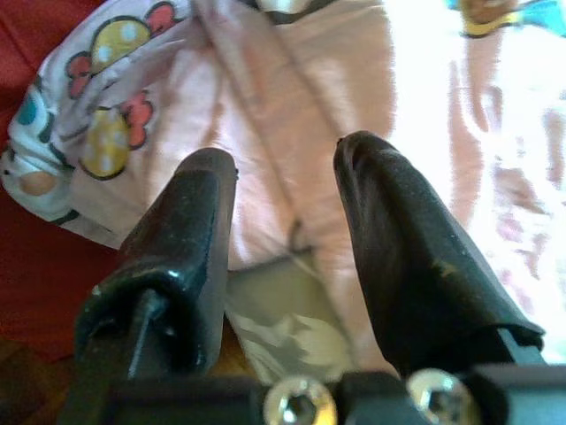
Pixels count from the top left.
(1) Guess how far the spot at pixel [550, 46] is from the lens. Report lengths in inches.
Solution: 10.8
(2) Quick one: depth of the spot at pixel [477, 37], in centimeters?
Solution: 27.4
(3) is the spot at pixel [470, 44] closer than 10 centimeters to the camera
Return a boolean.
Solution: False
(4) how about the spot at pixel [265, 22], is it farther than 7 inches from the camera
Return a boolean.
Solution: True
